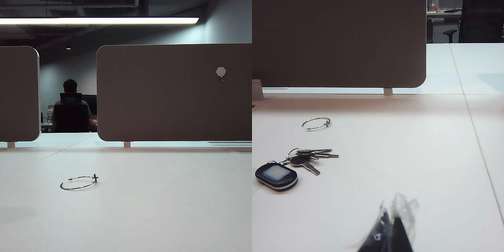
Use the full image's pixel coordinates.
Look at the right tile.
> Need the left-right offset of the dark key fob at pixel (276, 176) wrt the fingertips. (Unit: inches) Use signs: + is right.
-7.2
> How far forward of the tool tip is the dark key fob at pixel (276, 176), along the tool axis? (Unit: inches)
7.7
